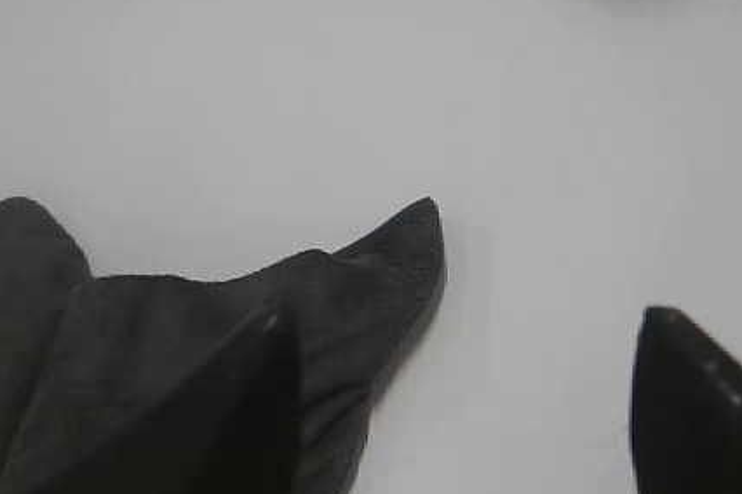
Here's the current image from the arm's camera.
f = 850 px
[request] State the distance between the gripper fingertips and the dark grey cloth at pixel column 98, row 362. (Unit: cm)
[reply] about 21.8 cm
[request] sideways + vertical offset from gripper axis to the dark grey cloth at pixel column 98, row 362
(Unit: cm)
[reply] 12.3 cm left and 10.0 cm down
